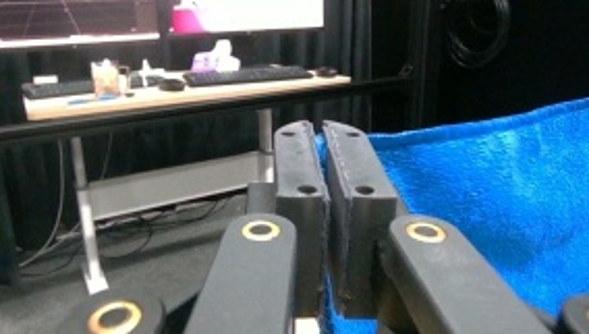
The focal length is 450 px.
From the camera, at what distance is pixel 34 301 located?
1.555 m

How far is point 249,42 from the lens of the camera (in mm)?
1799

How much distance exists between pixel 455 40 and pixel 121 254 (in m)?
1.511

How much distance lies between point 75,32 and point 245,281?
5.103 ft

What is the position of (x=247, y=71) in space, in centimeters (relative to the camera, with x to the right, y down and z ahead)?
(-16.4, -33.3, 154.7)

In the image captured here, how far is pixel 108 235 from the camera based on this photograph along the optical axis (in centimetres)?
198.3

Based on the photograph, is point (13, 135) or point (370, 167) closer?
point (370, 167)

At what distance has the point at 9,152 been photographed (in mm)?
1681

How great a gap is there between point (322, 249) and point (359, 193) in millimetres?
13

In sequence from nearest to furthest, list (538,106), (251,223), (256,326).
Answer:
(256,326) → (251,223) → (538,106)

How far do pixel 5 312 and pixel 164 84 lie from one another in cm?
96.7

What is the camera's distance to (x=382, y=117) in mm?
1581

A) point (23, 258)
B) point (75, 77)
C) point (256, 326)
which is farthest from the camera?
point (23, 258)

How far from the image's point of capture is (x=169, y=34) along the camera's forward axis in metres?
1.568

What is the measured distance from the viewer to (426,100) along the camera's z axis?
5.010ft

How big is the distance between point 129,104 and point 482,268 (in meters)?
1.192

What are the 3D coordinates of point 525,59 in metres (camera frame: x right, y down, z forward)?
(0.684, -0.321, 1.345)

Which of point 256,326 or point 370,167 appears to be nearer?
point 256,326

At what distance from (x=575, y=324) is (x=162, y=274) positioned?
179.1 cm

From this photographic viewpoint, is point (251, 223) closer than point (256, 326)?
No

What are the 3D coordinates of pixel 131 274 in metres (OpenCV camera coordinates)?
(-0.622, 0.410, 1.716)

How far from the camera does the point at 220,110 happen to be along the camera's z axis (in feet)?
3.825

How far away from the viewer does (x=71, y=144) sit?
1458 mm
